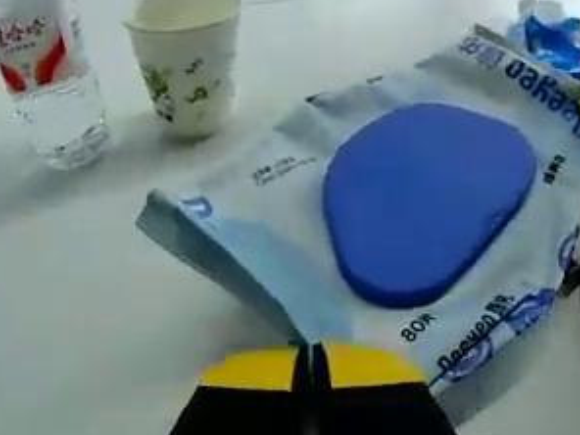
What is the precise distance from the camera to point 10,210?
21.9 cm

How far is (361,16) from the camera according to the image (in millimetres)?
388

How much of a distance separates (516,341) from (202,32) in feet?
0.732

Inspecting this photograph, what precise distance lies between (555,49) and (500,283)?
34.4cm

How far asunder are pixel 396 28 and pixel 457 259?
30.9 cm

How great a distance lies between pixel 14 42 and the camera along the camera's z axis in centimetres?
16.6

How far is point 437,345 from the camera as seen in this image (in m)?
0.128

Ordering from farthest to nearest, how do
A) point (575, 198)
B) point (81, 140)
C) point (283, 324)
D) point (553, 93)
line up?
point (81, 140), point (553, 93), point (575, 198), point (283, 324)

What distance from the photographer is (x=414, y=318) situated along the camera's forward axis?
13.5 cm

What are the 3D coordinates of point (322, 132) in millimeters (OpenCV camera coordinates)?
(14, -37, 178)

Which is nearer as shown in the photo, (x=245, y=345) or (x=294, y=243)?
(x=294, y=243)

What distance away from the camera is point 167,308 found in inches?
7.32

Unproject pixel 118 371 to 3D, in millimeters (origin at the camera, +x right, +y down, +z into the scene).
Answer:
(-75, 70, 164)

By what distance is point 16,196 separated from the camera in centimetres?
22.6

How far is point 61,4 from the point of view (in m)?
0.172

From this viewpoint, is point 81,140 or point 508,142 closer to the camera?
point 508,142

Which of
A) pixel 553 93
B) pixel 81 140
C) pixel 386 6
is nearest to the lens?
pixel 553 93

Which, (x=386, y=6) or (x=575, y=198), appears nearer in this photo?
(x=575, y=198)

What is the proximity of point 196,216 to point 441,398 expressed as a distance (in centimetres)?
12.6

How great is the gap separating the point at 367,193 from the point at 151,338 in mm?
114

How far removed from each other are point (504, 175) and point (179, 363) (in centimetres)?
16.3

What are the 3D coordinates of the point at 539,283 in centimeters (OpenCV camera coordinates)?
(9.6, 2.8, 13.9)

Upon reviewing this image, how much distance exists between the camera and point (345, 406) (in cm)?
7.9
